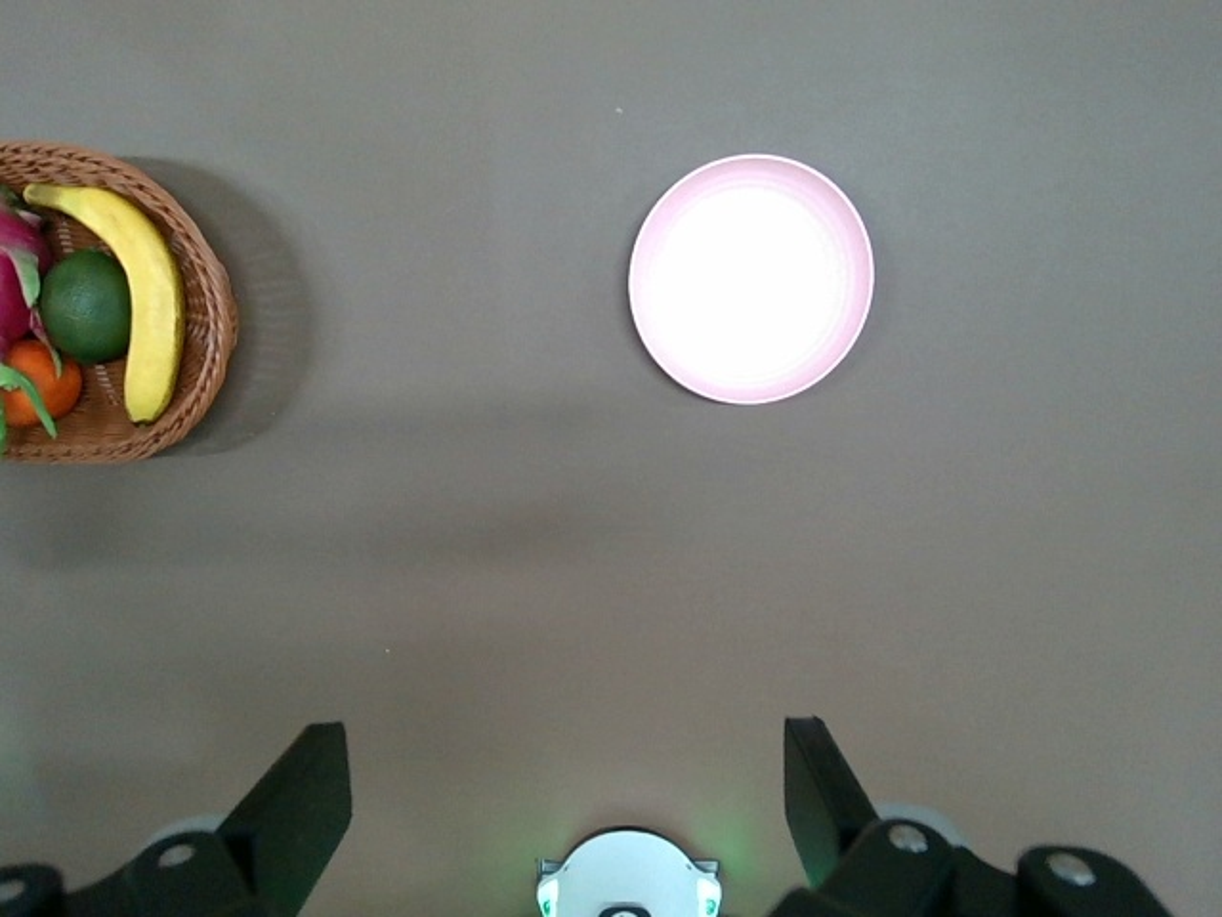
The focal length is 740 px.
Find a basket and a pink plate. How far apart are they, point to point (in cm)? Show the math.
Basket: pixel (100, 434), depth ≈ 63.2 cm
Pink plate: pixel (753, 258), depth ≈ 60.5 cm
Gap across the image ≈ 57.6 cm
Depth gap = 63.2 − 60.5 = 2.7 cm
Distance = √(gap across the image² + depth gap²) = √(57.6² + 2.7²) = 57.7 cm
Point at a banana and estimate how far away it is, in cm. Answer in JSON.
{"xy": [117, 220], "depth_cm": 55.5}
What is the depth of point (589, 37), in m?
0.580
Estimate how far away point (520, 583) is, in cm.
68.8
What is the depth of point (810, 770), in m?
0.126
